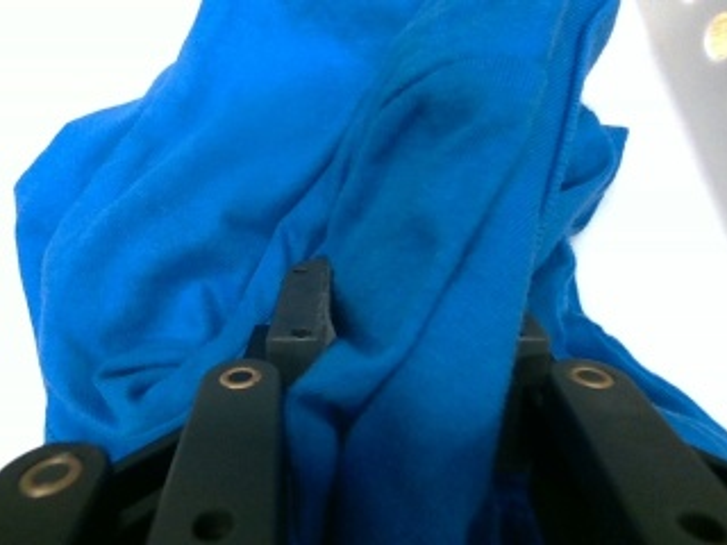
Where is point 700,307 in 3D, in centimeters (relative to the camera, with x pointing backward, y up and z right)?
(-11.5, -0.8, 7.6)

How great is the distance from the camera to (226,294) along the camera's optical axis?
0.345ft

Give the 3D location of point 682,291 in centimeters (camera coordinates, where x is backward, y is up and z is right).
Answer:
(-11.7, -0.4, 7.3)

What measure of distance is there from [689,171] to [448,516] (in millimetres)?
103

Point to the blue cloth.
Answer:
(196,205)

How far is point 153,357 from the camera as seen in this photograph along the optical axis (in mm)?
97

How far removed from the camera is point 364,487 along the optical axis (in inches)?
2.80

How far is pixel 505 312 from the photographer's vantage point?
0.245 ft

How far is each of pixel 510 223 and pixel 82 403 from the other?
0.086 meters

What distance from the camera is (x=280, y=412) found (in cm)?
6.4

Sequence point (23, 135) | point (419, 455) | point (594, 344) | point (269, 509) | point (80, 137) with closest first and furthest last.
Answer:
point (269, 509), point (419, 455), point (594, 344), point (80, 137), point (23, 135)

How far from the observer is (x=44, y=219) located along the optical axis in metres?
0.111

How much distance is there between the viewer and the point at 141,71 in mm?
143

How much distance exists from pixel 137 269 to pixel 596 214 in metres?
0.097

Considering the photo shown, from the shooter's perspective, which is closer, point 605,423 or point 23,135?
point 605,423

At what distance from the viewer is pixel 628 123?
0.414 feet

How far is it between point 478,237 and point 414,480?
37 millimetres

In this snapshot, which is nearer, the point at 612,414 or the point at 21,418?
the point at 612,414
